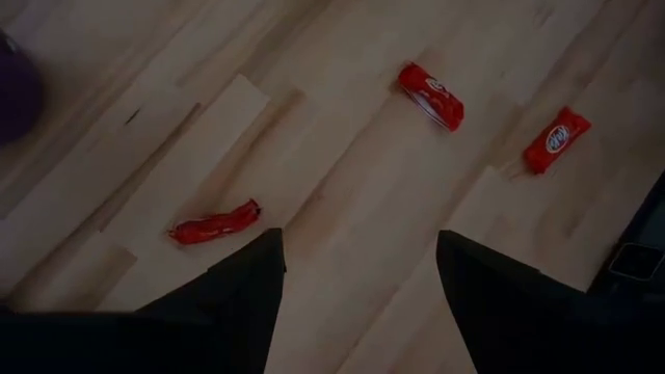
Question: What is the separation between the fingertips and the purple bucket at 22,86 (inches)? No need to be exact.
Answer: 13

